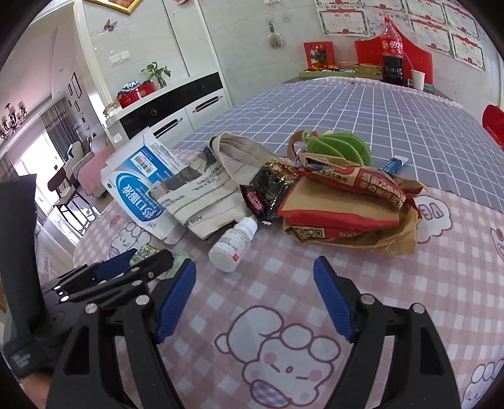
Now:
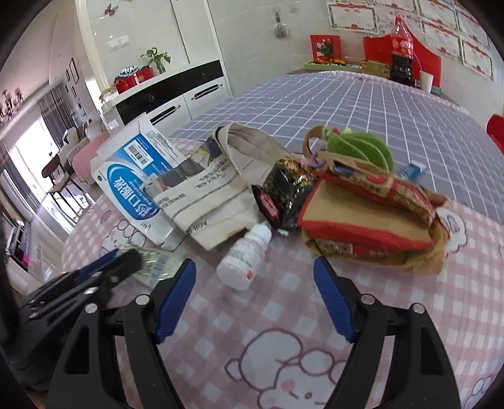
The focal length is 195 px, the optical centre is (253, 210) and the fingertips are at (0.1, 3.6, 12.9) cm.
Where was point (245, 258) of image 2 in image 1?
[231, 243]
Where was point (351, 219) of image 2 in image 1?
[322, 206]
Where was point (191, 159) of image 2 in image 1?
[190, 166]
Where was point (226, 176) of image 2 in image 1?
[220, 179]
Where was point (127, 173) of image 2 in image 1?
[134, 181]
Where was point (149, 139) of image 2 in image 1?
[153, 151]
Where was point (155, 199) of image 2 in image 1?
[159, 201]
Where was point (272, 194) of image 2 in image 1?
[257, 192]
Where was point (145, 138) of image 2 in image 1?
[149, 150]
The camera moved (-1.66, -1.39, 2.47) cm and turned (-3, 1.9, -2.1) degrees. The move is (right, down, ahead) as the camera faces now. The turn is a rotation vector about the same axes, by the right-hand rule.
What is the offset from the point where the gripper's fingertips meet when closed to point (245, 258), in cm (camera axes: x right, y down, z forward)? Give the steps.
Match in image 1: (231, 243)
Lens distortion: small
Corrected for the turn = (231, 243) rotated by (3, -1.9, 2.1) degrees = (224, 232)
Parallax in y = 232 - 258 = -26 px
Pixels from centre = 232 - 210 = 22 px
Depth = (focal length · move down - pixels from centre · move ahead) / parallax = (195 · (-1.39) - 22 · 2.47) / (-26) = (-271.05 - 54.34) / (-26) = -325.39 / (-26) = 12.5 cm
Right of the camera = (x - centre x) · depth / focal length = (245 - 253) · 12.5 / 195 = -0.5 cm
Down from the camera = (y - centre y) · depth / focal length = (258 - 210) · 12.5 / 195 = 3.1 cm
Offset = (right, down, depth) - fingertips = (-0.5, 3.1, 12.5) - (0.1, 3.6, 12.9) = (-0.6, -0.5, -0.4) cm
If I closed now, would that point be between the fingertips? yes
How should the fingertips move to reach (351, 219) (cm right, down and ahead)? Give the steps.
Match in image 1: (322, 206)
Lens distortion: too large to triangulate
Estimated depth ≈ 11.5 cm
Right of the camera ≈ 6.4 cm
Down from the camera ≈ 0.6 cm
Offset = (right, down, depth) - fingertips = (6.4, 0.6, 11.5) - (0.1, 3.6, 12.9) = (6.3, -3.0, -1.4) cm
If I closed now, would that point be between the fingertips? no
